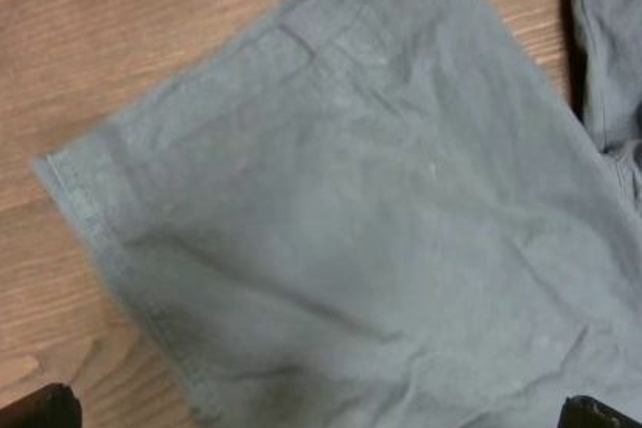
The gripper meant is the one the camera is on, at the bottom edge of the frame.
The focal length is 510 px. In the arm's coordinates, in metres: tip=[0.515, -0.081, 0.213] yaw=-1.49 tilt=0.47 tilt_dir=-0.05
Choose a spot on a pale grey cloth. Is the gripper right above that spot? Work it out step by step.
Pale grey cloth: pixel (352, 208)
Spot straight below the gripper: (297, 293)
Offset right in the image ≈ 0.034 m
Offset up in the image ≈ 0.052 m
Image right, in the arm's axes = (cos(yaw), sin(yaw)) = (cos(-1.49), sin(-1.49)) = (0.081, -0.997)
Image up, in the arm's axes = (-sin(yaw), cos(yaw)) = (0.997, 0.081)
Move = offset right · image right + offset up · image up = 0.034 · (0.081, -0.997) + 0.052 · (0.997, 0.081) = (0.055, -0.030) m
New position = tip + move = (0.515, -0.081) + (0.055, -0.030) = (0.570, -0.111) m
Length of the move = √(0.055² + (-0.030)²) = 0.063 m
Lined up (within 0.02 m)? 0.063 ≥ 0.02, so no
